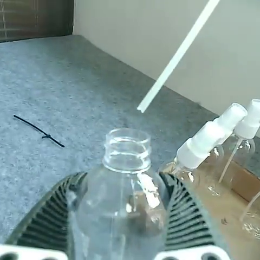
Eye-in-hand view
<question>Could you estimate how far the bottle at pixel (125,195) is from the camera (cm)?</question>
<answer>9.7 centimetres.</answer>
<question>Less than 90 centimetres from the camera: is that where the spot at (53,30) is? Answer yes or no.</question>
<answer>Yes.</answer>
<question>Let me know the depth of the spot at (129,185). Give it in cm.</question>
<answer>About 9.8 centimetres from the camera.</answer>
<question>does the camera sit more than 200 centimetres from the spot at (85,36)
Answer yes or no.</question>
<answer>No.</answer>
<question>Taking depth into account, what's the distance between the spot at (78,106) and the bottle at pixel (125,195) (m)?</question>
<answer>0.370 metres</answer>
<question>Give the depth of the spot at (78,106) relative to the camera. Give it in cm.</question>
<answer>The depth is 44.9 centimetres.</answer>
